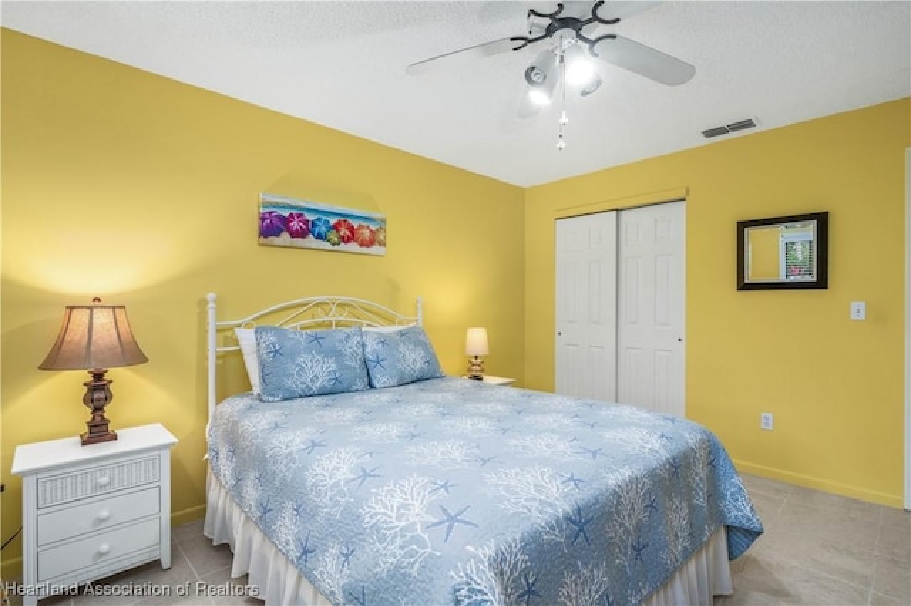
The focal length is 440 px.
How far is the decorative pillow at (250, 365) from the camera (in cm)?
245.9
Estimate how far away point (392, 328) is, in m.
2.926
